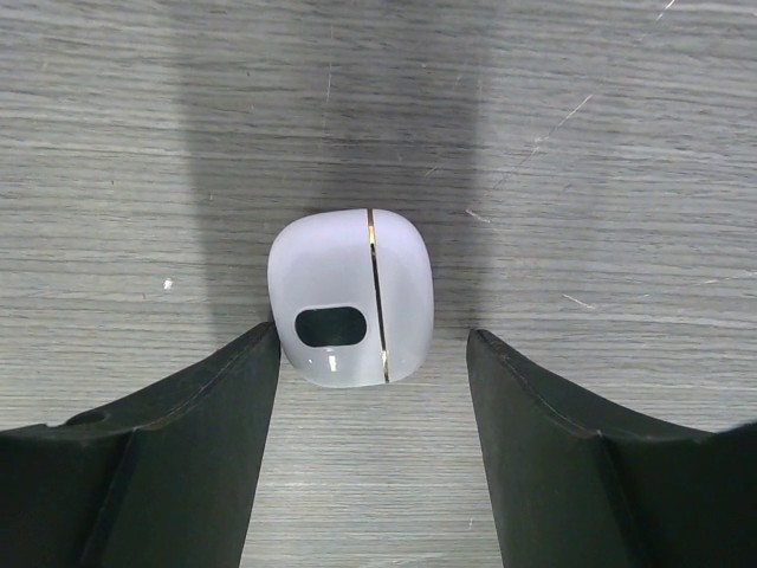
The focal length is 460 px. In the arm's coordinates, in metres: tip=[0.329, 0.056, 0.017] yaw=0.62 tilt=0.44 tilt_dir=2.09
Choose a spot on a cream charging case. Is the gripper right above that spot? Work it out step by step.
Cream charging case: at (350, 286)
Spot straight below the gripper: (371, 339)
Gap right in the picture ≈ -0.005 m
Gap up in the picture ≈ 0.027 m
Picture right, in the arm's axes = (cos(yaw), sin(yaw)) = (cos(0.62), sin(0.62)) = (0.814, 0.581)
Picture up, in the arm's axes = (-sin(yaw), cos(yaw)) = (-0.581, 0.814)
Move = gap right × picture right + gap up × picture up = -0.005 × (0.814, 0.581) + 0.027 × (-0.581, 0.814) = (-0.020, 0.019) m
Goal = tip + move = (0.329, 0.056) + (-0.020, 0.019) = (0.309, 0.075) m
Length of the move = √((-0.020)² + 0.019²) = 0.028 m
Lined up (within 0.02 m)? 0.028 ≥ 0.02, so no
